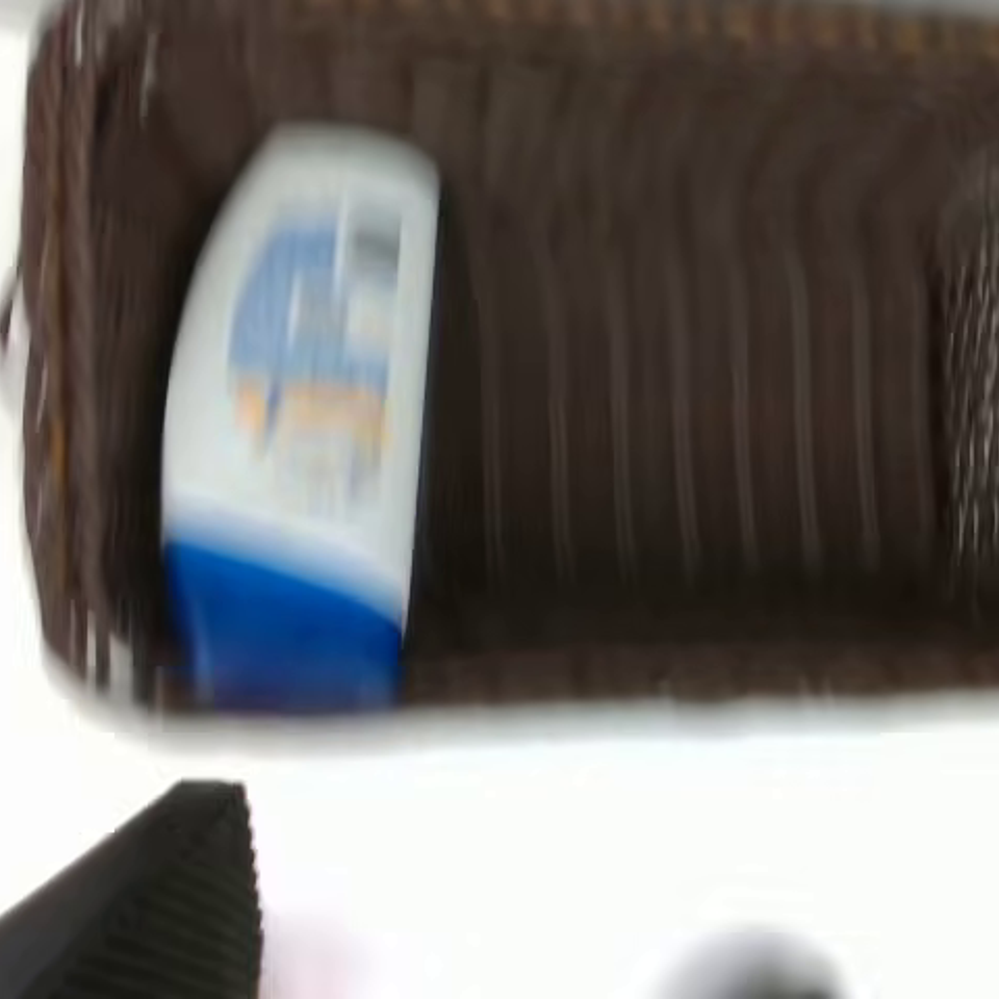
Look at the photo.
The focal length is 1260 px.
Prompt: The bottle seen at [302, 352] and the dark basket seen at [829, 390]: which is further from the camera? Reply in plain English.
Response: I think the dark basket.

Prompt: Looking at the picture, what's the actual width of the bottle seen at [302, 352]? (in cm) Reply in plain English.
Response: Probably around 6.0 centimetres.

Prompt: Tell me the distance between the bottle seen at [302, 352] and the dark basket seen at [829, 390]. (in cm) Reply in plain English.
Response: approx 19.8 centimetres

